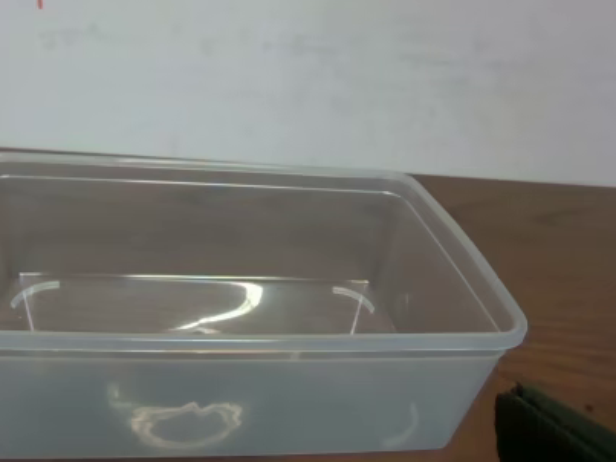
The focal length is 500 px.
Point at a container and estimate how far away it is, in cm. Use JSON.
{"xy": [164, 306], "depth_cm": 37.8}
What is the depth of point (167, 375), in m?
0.226
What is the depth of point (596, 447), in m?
0.068
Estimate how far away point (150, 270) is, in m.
0.407
